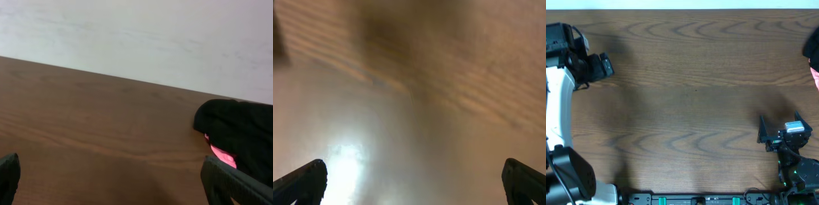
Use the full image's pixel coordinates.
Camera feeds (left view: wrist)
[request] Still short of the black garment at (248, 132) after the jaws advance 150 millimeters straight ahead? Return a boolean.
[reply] True
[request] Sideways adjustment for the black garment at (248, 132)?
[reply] 27.5 centimeters to the right to line up with the black garment at (248, 132).
